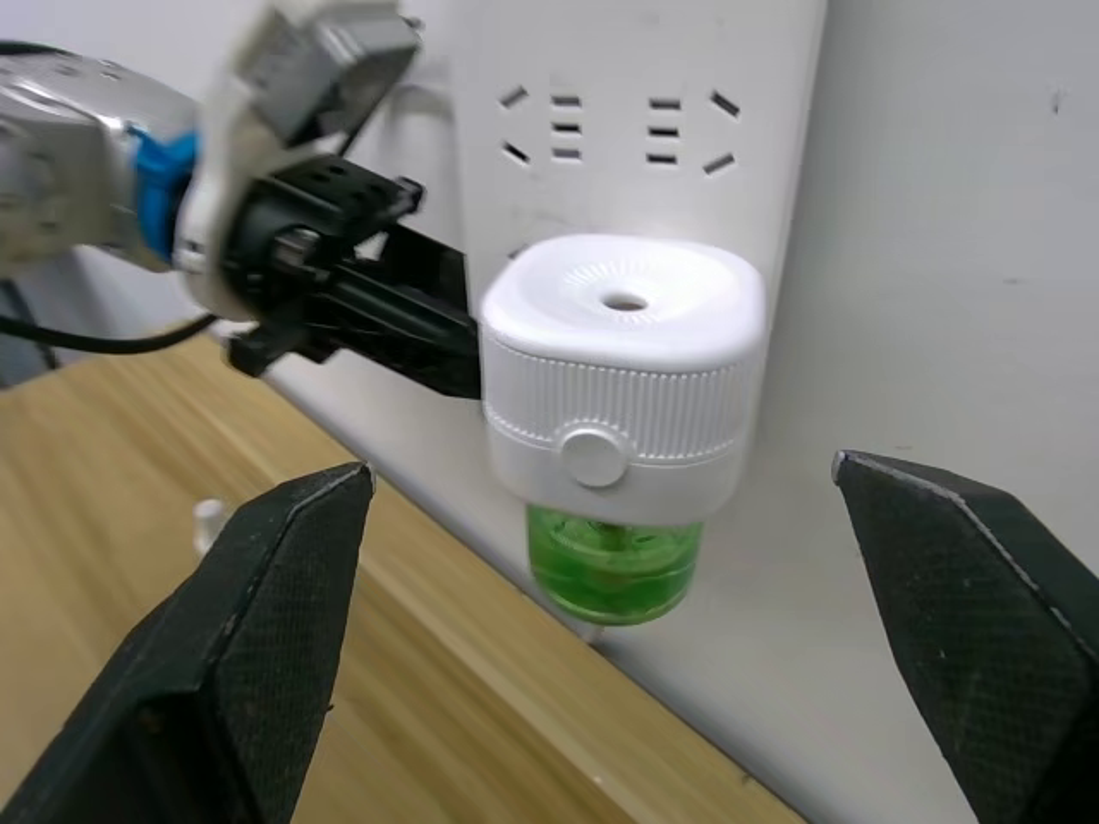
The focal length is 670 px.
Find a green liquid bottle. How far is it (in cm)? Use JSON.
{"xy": [586, 562], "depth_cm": 17.0}
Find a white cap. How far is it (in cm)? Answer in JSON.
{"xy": [624, 342], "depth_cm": 12.2}
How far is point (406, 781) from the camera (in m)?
0.317
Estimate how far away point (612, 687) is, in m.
0.357
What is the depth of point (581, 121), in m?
0.163
